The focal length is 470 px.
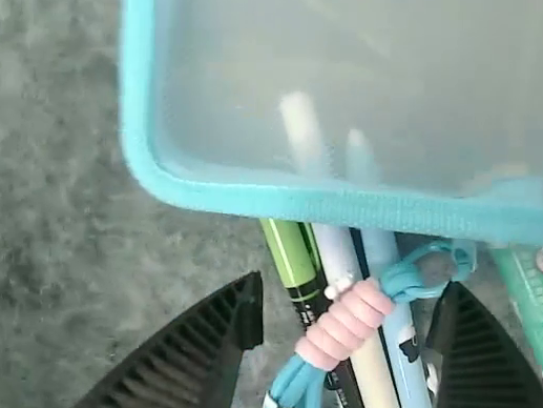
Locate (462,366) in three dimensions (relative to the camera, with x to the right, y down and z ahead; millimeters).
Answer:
(39, 33, 93)

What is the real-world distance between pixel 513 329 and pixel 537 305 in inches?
0.85

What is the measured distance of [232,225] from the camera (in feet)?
0.62

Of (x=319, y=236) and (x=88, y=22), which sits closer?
(x=319, y=236)

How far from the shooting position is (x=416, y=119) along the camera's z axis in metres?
0.17

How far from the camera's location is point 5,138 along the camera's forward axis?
211 mm

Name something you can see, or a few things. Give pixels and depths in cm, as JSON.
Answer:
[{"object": "translucent turquoise-edged zip pouch", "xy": [269, 202], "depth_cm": 14.3}]

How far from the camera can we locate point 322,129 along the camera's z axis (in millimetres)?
178

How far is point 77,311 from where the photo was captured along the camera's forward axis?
206 mm

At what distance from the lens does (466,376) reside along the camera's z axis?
0.09 m

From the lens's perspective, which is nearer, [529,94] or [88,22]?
[529,94]

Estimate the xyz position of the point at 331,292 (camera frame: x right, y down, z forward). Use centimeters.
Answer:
(2.1, 3.1, 16.5)

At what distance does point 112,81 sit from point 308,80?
0.08 meters

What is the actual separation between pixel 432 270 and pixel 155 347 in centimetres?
9.6

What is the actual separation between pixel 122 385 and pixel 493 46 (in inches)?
6.15

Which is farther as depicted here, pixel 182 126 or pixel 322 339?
pixel 182 126

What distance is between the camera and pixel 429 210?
0.13m

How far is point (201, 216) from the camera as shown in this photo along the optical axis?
0.628 ft
